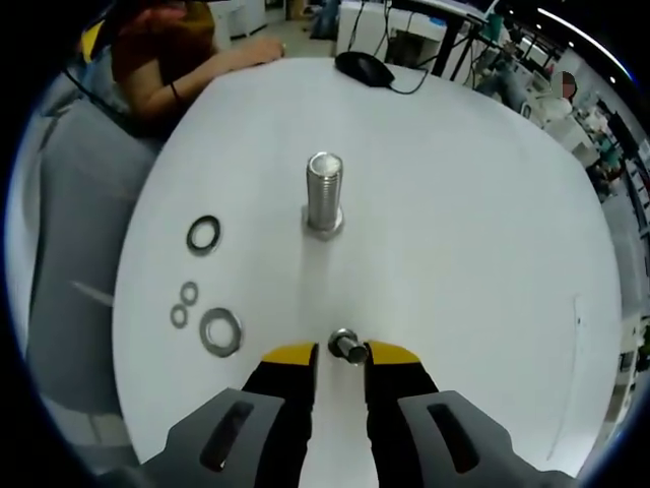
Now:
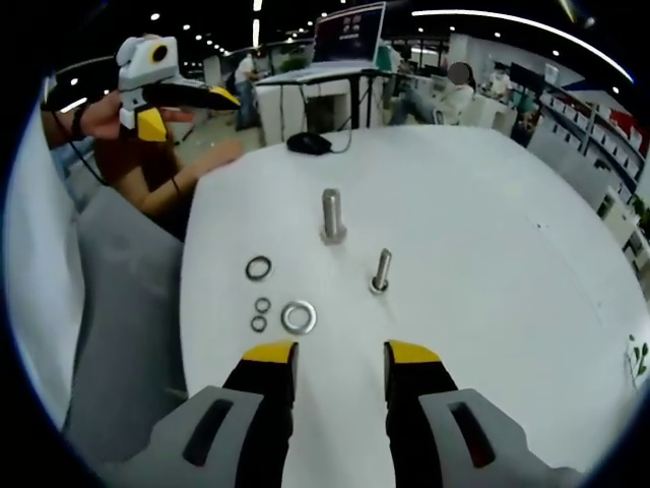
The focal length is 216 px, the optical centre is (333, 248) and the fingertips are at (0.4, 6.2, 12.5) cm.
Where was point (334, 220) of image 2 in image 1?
[324, 208]
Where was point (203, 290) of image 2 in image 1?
[145, 239]
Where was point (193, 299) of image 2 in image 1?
[135, 247]
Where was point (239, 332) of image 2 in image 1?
[156, 320]
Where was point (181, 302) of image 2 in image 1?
[125, 243]
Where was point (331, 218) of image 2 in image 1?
[320, 204]
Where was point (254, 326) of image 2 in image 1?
[174, 318]
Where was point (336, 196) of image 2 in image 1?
[334, 178]
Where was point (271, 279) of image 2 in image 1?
[213, 254]
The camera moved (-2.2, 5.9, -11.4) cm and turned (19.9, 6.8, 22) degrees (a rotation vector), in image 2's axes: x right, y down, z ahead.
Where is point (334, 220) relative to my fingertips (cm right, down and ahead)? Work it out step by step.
Match in image 1: (324, 208)
Lens distortion: small
Corrected for the turn = (324, 208) rotated by (-19.9, -6.8, -22) degrees = (298, 293)
Shift in y = 293 - 220 = 73 px
Pixels from centre = 293 - 248 = 45 px
Depth = (focal length · move down - pixels from centre · move ahead) / shift = (216 · 5.9 - 45 · (-11.4)) / 73 = (1274.4 - (-513)) / 73 = 1787.4 / 73 = 24.5 cm
Right of the camera = (x - centre x) · depth / focal length = (334 - 333) · 24.5 / 216 = 0.1 cm
Down from the camera = (y - centre y) · depth / focal length = (220 - 248) · 24.5 / 216 = -3.2 cm
Offset = (right, down, depth) - fingertips = (0.1, -3.2, 24.5) - (0.4, 6.2, 12.5) = (-0.3, -9.4, 12.0) cm
Would the fingertips close on that exact spot? no
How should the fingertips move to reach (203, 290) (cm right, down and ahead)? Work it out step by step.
Match in image 1: (145, 239)
Lens distortion: too large to triangulate
Depth by eye ≈ 22.7 cm
Right of the camera ≈ -15.9 cm
Down from the camera ≈ 5.2 cm
Offset = (right, down, depth) - fingertips = (-15.9, 5.2, 22.7) - (0.4, 6.2, 12.5) = (-16.3, -1.0, 10.2) cm
Would the fingertips close on that exact spot? no
